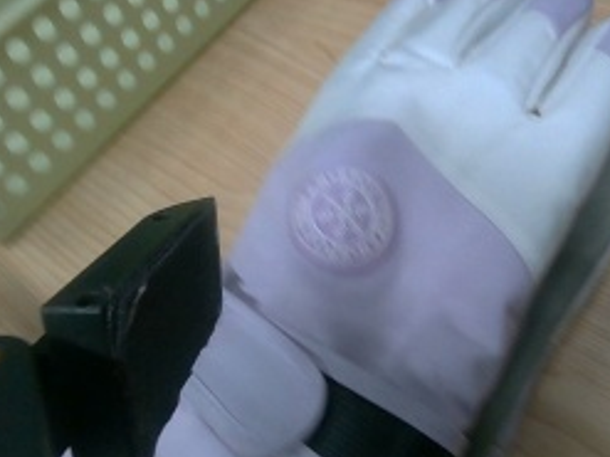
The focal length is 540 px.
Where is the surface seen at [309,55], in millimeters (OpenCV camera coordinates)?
(3, -95, 294)

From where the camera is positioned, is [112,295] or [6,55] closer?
[112,295]

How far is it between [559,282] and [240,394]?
106 millimetres

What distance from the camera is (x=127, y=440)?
0.235 ft

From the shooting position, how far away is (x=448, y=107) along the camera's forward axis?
0.500 feet

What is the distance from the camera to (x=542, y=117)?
14.2cm

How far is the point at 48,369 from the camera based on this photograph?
0.227 ft

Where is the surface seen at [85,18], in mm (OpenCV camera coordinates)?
(-102, -98, 260)

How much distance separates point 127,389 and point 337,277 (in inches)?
3.07

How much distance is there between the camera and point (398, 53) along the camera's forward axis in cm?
17.1

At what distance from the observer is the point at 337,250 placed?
0.465 ft

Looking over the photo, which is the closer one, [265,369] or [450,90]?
[265,369]

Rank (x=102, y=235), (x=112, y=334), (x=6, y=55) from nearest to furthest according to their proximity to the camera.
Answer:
(x=112, y=334) → (x=6, y=55) → (x=102, y=235)

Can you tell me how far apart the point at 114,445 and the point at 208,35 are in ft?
0.934

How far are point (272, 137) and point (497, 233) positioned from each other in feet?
0.526

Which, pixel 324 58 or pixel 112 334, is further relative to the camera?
pixel 324 58

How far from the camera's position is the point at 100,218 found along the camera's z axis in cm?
27.9

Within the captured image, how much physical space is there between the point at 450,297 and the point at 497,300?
11mm

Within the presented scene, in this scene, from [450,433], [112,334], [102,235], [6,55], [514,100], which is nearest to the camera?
[112,334]

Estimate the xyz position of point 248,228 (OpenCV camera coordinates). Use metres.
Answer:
(-0.017, 0.000, 0.168)

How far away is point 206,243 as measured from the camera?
0.091 m

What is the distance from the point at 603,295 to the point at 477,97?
0.090 m

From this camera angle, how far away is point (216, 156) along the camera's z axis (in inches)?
10.86
